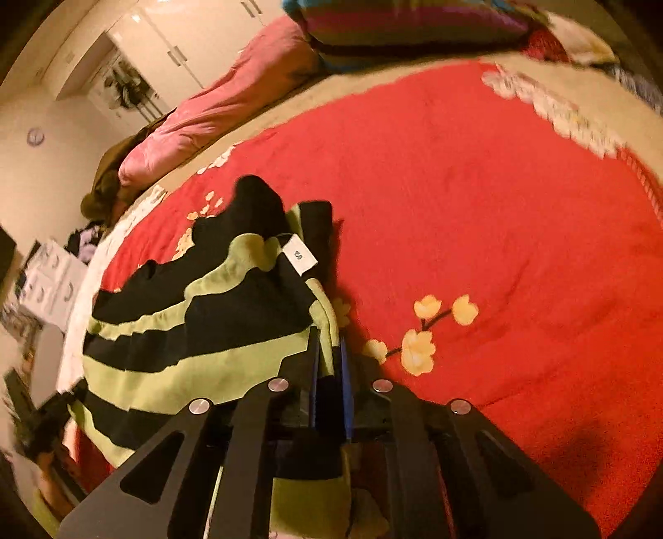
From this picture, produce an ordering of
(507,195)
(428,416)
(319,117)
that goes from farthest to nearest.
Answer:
(319,117)
(507,195)
(428,416)

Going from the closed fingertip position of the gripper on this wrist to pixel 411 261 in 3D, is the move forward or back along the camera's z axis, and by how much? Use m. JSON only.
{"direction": "forward", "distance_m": 0.024}

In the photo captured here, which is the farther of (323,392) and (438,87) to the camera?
(438,87)

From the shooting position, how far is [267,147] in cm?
33.7

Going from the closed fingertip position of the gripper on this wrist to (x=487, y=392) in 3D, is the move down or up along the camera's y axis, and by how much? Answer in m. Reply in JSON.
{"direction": "down", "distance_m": 0.021}

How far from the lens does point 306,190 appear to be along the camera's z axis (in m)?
0.24

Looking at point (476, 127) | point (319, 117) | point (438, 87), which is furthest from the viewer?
point (319, 117)

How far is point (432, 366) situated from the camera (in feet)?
0.38

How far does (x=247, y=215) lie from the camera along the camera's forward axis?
156 millimetres

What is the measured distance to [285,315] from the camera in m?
0.14

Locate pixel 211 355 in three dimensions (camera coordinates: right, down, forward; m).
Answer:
(-0.072, 0.051, 0.137)

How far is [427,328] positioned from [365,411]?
0.240 feet

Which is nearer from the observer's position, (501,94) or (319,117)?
(501,94)

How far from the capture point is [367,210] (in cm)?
19.2

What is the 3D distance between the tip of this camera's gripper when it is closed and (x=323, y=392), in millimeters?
35

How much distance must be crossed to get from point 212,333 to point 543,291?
0.637ft

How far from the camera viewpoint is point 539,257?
0.370 ft

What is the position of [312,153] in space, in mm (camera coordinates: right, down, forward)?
(-20, -138, 273)

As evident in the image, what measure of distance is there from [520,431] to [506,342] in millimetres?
47

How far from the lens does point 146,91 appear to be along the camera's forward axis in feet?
5.87

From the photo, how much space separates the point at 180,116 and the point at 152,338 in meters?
0.78

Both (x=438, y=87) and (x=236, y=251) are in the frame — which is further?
(x=438, y=87)

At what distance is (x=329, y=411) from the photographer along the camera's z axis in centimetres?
9.3

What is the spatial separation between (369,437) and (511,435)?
79mm

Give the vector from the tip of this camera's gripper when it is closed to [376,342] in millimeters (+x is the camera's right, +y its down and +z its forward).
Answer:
(25, 3, 8)

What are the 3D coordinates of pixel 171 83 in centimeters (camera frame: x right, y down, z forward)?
(-151.5, -180.5, 156.1)

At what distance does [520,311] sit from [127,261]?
571mm
